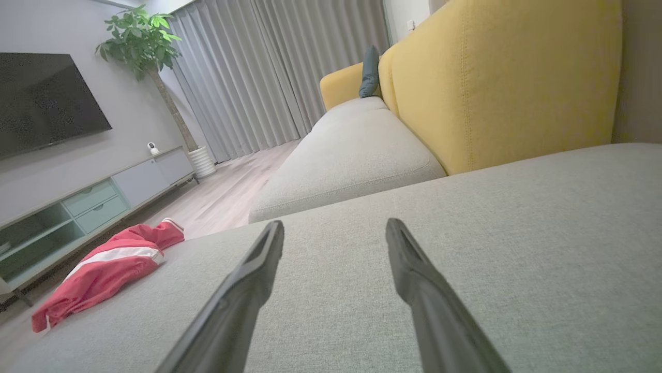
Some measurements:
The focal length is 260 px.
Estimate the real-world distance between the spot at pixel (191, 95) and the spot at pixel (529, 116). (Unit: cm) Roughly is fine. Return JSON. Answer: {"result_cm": 440}
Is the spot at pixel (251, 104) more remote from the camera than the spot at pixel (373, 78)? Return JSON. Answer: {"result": true}
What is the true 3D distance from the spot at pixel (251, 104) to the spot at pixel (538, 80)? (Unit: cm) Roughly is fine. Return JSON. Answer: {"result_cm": 389}
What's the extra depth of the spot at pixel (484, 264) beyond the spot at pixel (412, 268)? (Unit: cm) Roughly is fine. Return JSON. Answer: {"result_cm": 16}
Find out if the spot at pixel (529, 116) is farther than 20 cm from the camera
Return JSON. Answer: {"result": true}
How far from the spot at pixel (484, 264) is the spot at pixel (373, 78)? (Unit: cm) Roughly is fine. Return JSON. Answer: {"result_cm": 234}
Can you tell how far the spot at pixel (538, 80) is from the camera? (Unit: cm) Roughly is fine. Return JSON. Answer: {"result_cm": 45}
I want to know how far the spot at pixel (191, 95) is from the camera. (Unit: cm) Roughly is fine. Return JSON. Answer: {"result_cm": 379}
